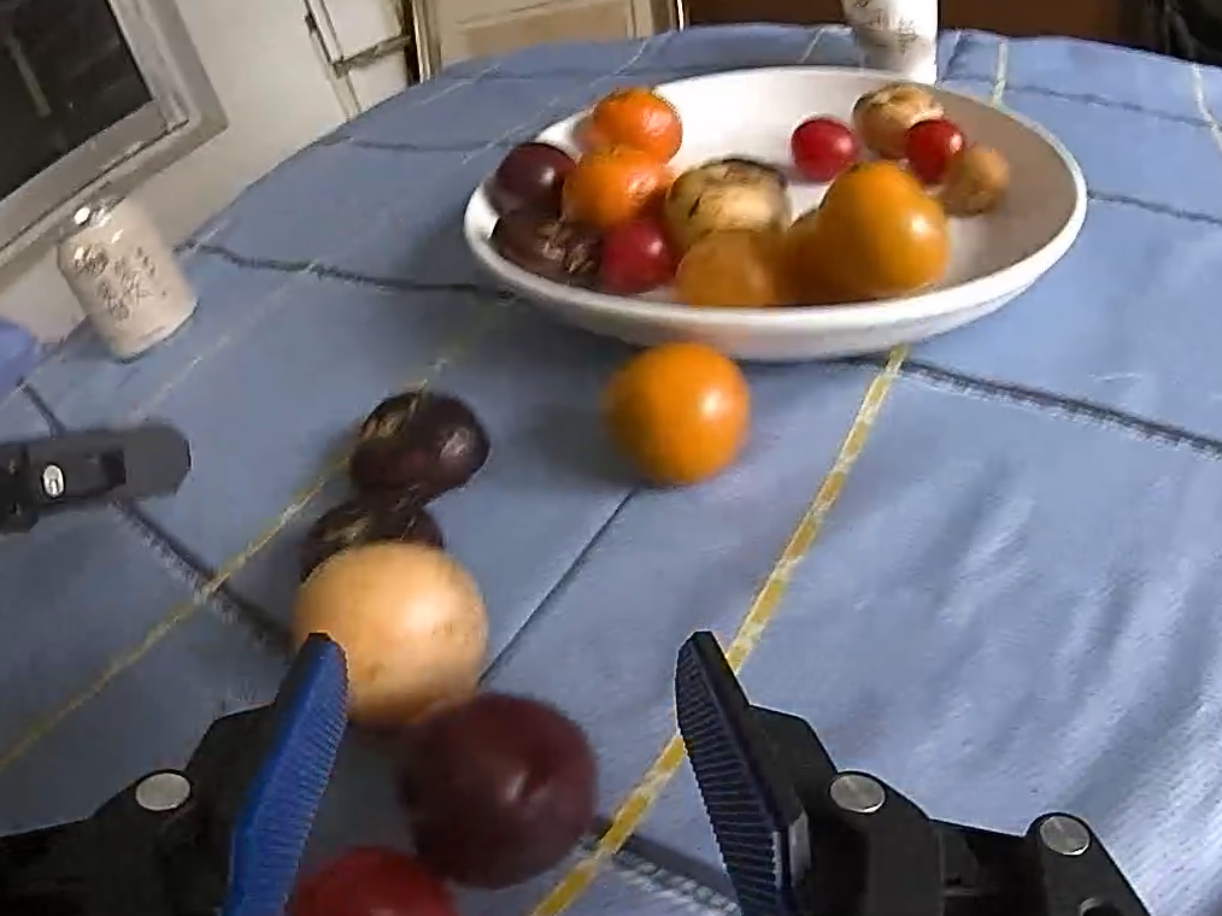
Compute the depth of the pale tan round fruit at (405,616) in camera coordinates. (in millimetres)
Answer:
Roughly 161 mm
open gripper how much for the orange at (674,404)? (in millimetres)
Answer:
Roughly 37 mm
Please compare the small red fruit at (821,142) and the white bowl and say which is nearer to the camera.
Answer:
The white bowl
